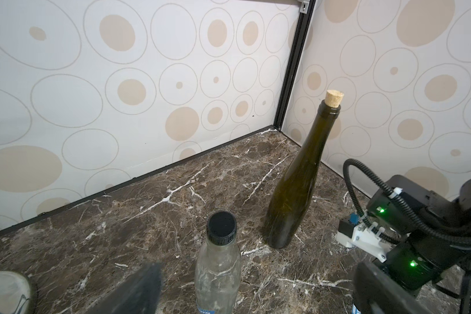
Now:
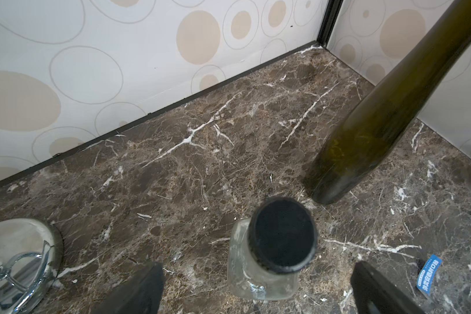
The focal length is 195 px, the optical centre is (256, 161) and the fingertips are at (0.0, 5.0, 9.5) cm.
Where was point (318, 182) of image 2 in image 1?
[271, 229]
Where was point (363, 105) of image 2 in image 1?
[289, 171]
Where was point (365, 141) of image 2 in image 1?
[292, 194]
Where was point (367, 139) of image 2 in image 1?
[292, 193]
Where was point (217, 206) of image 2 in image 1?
[188, 254]
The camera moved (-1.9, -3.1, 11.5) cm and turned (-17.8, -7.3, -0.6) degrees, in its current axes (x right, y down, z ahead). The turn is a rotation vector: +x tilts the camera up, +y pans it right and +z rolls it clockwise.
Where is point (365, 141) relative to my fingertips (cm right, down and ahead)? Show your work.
Match in image 1: (292, 194)
Lens distortion: small
Corrected for the turn = (292, 194) rotated by (17.8, 7.3, 0.6) degrees = (318, 133)
Shift in x = 318 - 365 = -47 px
Pixels from centre = 318 - 256 = 62 px
Depth = (focal length * move right - pixels from centre * move ahead) / shift = (195 * (-1.9) - 62 * 11.5) / (-47) = (-370.5 - 713) / (-47) = -1083.5 / (-47) = 23.1 cm
Right of the camera ≈ 13.0 cm
Down from the camera ≈ -2.2 cm
Offset = (right, down, depth) - fingertips = (13.0, -2.2, 23.1) - (0.0, 5.0, 9.5) = (13.0, -7.2, 13.6) cm
Would the fingertips close on that exact spot? no
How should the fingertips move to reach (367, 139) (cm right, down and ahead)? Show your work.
Match in image 1: (292, 193)
Lens distortion: small
Corrected for the turn = (292, 193) rotated by (17.8, 7.3, 0.6) degrees = (318, 132)
Shift in x = 318 - 367 = -49 px
Pixels from centre = 318 - 256 = 62 px
Depth = (focal length * move right - pixels from centre * move ahead) / shift = (195 * (-1.9) - 62 * 11.5) / (-49) = (-370.5 - 713) / (-49) = -1083.5 / (-49) = 22.1 cm
Right of the camera ≈ 12.5 cm
Down from the camera ≈ -2.3 cm
Offset = (right, down, depth) - fingertips = (12.5, -2.3, 22.1) - (0.0, 5.0, 9.5) = (12.5, -7.3, 12.6) cm
Would the fingertips close on that exact spot? no
